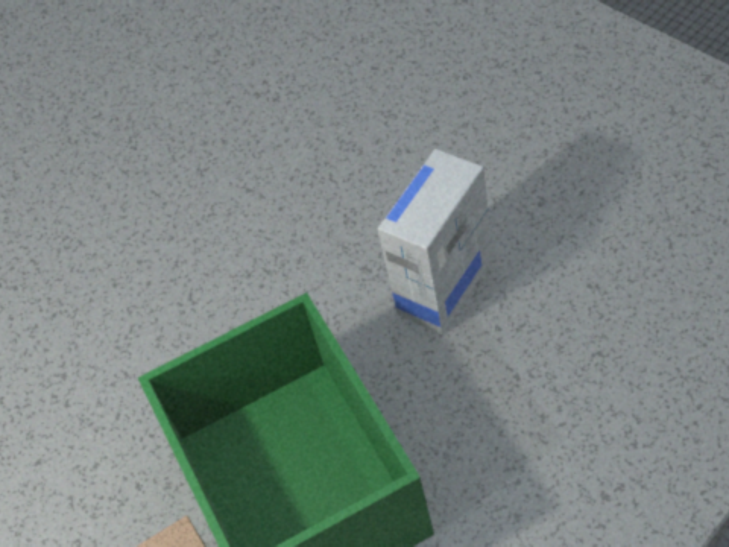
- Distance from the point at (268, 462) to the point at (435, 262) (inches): 7 inches
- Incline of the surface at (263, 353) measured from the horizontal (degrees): 90°
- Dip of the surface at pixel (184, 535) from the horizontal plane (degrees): 0°
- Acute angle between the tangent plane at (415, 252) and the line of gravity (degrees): 1°
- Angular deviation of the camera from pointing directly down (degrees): 36°
